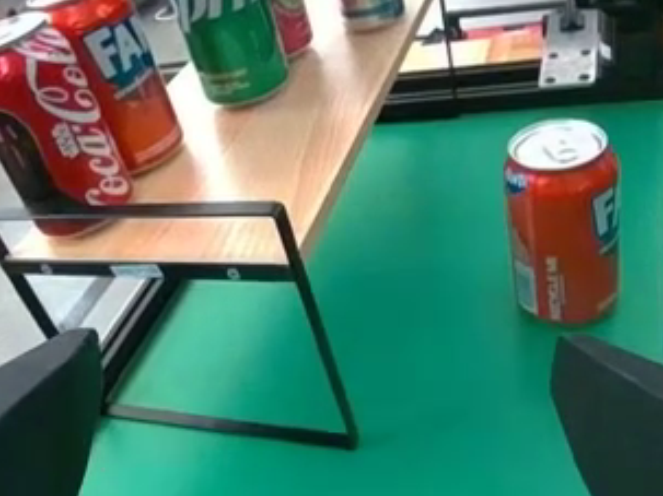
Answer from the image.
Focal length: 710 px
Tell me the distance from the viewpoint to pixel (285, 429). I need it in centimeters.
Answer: 45.6 cm
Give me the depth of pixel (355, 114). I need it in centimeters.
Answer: 46.0 cm
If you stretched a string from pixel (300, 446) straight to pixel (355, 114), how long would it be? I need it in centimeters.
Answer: 21.4 cm
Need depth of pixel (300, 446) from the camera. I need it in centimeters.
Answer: 44.7 cm
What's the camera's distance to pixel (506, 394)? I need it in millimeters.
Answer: 446 mm
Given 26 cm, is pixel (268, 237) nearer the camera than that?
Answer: No
